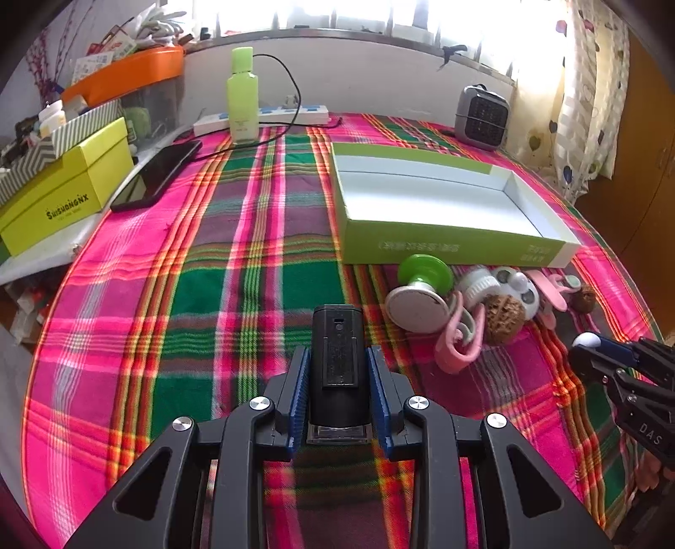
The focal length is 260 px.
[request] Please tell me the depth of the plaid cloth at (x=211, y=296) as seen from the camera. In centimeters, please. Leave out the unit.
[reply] 15.1
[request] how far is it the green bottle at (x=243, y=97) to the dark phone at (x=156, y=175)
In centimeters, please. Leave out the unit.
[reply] 16.1
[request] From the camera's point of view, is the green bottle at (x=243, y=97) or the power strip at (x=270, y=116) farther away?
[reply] power strip
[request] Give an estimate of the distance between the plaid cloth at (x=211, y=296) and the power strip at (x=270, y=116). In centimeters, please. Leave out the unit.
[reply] 38.5
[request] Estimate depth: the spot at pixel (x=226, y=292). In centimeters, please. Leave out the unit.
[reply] 15.4
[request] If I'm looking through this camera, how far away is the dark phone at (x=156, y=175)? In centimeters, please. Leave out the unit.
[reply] 24.3
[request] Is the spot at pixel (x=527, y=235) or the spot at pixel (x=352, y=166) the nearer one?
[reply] spot at pixel (x=527, y=235)
